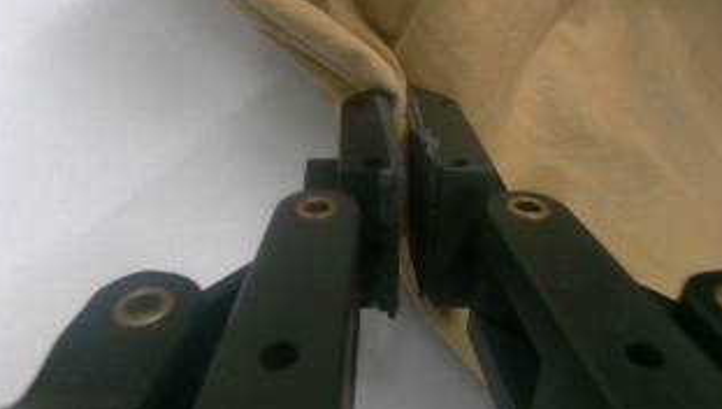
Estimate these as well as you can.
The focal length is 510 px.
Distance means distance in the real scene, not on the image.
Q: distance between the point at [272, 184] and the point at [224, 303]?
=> 62 mm
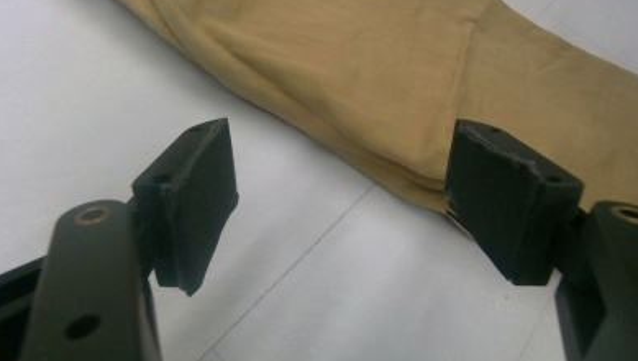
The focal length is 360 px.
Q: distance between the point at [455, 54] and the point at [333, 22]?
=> 74 mm
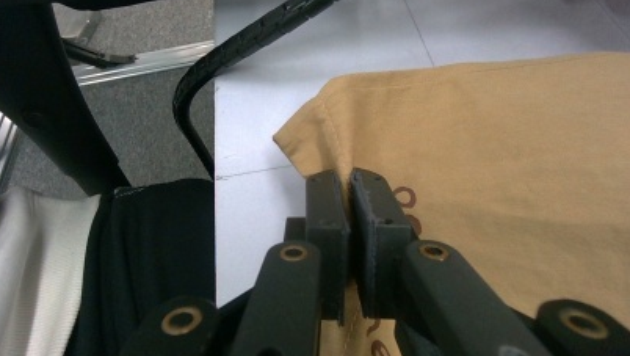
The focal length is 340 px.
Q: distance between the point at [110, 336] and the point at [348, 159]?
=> 182 mm
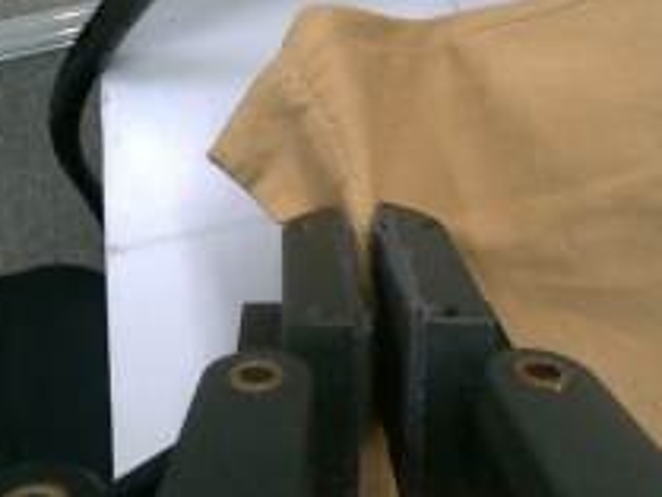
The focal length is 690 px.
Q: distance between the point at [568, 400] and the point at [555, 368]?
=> 6 mm
